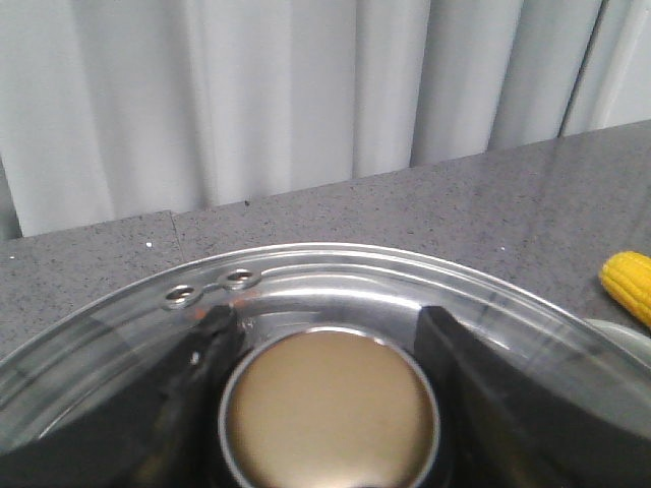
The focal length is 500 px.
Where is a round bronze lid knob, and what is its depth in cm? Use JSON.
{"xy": [330, 411], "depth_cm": 8.5}
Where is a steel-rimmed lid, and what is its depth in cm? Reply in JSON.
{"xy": [336, 280], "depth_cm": 21.8}
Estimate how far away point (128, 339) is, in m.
0.190
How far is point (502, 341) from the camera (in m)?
0.207
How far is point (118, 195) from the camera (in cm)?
47.5
